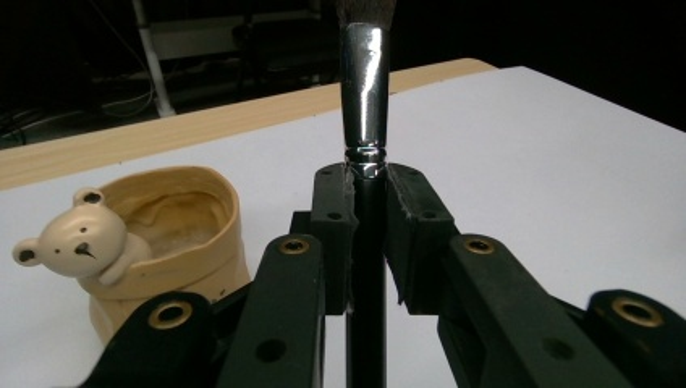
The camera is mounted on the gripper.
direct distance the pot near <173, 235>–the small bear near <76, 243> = 9.5 cm.
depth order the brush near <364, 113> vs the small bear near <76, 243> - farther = The small bear.
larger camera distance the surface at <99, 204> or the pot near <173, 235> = The pot near <173, 235>.
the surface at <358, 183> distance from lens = 9.1 cm.
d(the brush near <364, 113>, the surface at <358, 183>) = 1.8 cm.
